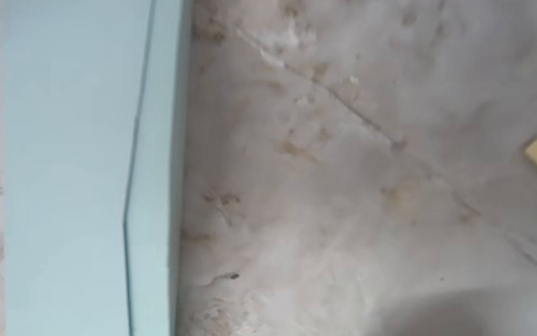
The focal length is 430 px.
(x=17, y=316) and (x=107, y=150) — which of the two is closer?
(x=107, y=150)

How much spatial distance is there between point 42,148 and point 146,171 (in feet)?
0.21

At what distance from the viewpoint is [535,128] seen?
14.1cm

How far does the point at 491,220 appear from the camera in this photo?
14.3 cm

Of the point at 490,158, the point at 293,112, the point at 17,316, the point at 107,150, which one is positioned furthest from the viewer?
the point at 17,316

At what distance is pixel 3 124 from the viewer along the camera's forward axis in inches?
8.48

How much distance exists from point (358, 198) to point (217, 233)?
5.7 centimetres

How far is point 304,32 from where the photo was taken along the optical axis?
0.16 meters

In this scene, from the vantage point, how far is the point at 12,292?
215mm

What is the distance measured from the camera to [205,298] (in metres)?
0.18

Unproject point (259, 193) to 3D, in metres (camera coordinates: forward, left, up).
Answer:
(0.168, 0.004, -0.010)

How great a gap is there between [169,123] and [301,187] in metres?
0.06

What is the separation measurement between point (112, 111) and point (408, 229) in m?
0.13

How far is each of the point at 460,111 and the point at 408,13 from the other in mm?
33

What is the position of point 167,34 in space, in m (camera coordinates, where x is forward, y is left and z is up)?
(0.182, 0.043, 0.050)

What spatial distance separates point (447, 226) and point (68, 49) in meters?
0.17

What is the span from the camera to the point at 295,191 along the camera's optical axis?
0.16 meters

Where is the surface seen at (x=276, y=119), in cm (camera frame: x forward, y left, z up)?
(16.6, -0.2, 1.6)

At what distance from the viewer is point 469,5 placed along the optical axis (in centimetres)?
14.7

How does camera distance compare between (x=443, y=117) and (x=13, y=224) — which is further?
(x=13, y=224)

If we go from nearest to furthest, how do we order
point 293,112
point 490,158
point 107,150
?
point 490,158
point 293,112
point 107,150

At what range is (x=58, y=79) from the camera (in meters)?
0.20

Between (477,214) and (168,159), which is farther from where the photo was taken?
(168,159)
